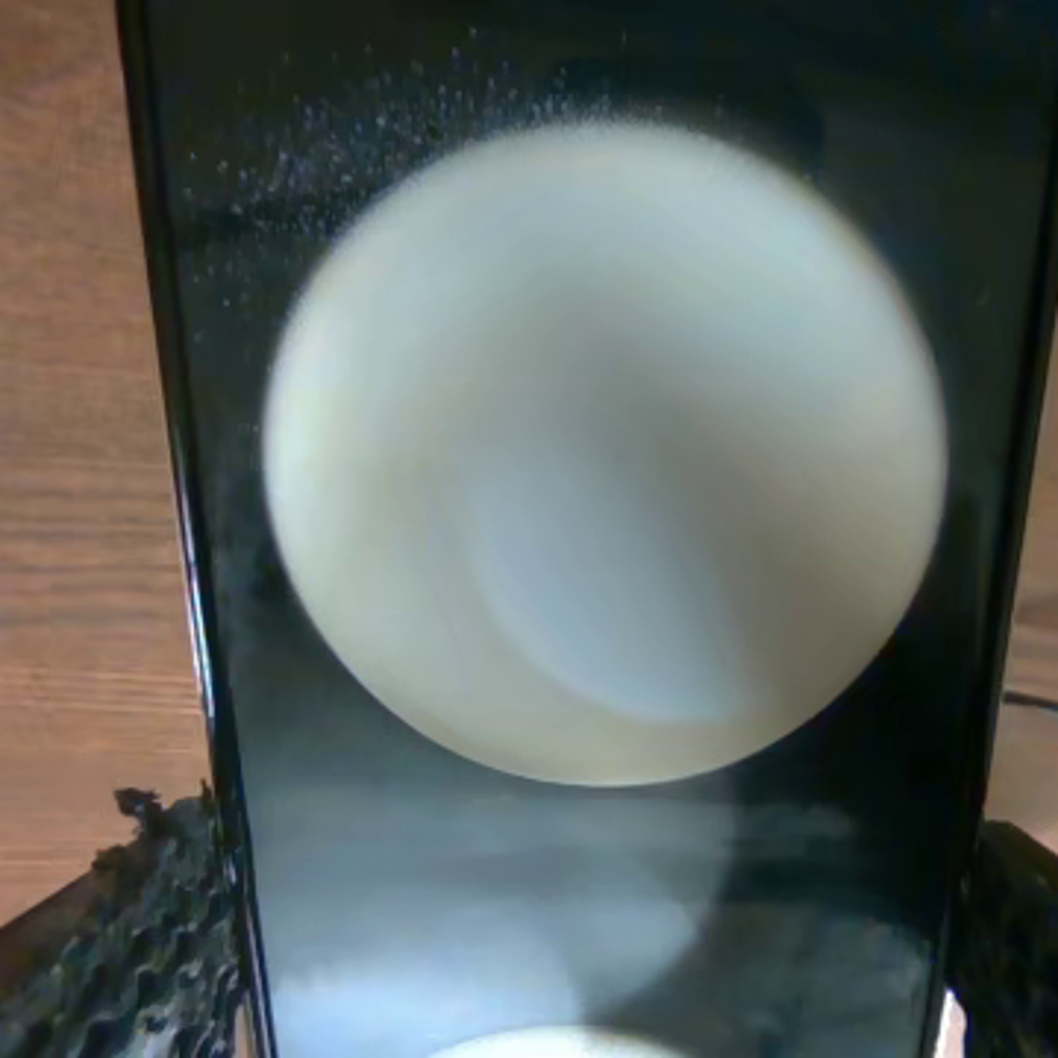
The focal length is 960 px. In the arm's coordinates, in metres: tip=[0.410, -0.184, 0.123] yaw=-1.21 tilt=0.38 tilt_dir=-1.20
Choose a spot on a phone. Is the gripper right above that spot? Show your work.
Phone: pixel (709, 915)
Going straight down, the gripper lands at: (606, 868)
Offset right in the picture ≈ 0.007 m
Offset up in the picture ≈ 0.001 m
Picture right, in the arm's axes = (cos(yaw), sin(yaw)) = (cos(-1.21), sin(-1.21)) = (0.353, -0.936)
Picture up, in the arm's axes = (-sin(yaw), cos(yaw)) = (0.936, 0.353)
Move = offset right × picture right + offset up × picture up = 0.007 × (0.353, -0.936) + 0.001 × (0.936, 0.353) = (0.003, -0.006) m
Target = tip + move = (0.410, -0.184) + (0.003, -0.006) = (0.413, -0.190) m
Distance to move = √(0.003² + (-0.006)²) = 0.007 m
Lined up (within 0.02 m)? 0.007 < 0.02, so yes
